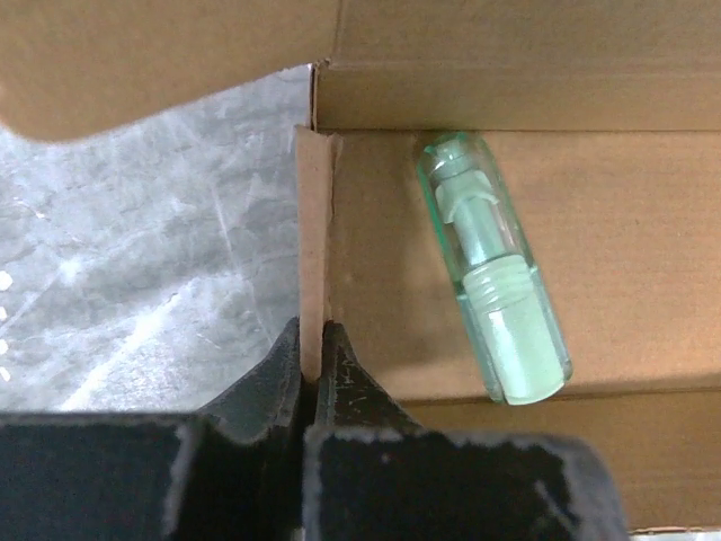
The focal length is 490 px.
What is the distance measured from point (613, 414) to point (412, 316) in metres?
0.075

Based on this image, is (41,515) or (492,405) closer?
(41,515)

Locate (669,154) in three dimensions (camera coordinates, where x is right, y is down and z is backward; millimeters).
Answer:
(96, -36, -153)

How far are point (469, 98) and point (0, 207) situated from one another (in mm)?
129

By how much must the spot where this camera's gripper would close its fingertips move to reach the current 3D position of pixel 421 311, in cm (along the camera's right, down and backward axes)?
(3.1, -0.5, -0.6)

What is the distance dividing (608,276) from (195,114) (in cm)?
13.6

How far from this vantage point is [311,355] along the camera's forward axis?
0.347 ft

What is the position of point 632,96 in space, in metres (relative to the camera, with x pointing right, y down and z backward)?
(0.067, -0.043, -0.121)

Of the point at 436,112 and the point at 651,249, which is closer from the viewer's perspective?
the point at 436,112

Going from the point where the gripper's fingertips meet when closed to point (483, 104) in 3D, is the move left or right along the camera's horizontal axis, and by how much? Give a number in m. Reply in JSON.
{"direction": "right", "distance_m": 0.043}

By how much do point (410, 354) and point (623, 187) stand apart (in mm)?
84

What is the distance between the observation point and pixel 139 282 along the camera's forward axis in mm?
142

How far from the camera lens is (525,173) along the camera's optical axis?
149 mm

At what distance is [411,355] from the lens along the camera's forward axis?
158 mm

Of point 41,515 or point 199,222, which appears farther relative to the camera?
point 199,222

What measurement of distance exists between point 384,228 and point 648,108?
0.251ft

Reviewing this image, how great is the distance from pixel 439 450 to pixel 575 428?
5.70 inches

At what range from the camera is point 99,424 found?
0.033m

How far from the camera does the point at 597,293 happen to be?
16.1 centimetres

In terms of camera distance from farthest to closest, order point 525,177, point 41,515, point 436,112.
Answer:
point 525,177
point 436,112
point 41,515

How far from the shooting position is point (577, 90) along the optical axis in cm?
11.6

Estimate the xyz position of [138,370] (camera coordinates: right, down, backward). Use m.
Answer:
(-0.070, 0.031, -0.149)

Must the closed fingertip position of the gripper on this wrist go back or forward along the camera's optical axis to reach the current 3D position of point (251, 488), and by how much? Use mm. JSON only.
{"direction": "back", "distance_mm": 100}

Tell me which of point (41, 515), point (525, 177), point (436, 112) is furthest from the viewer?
point (525, 177)

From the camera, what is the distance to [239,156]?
13.7 cm

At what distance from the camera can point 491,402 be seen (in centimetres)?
16.4

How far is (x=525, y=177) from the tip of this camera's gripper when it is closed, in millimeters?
77
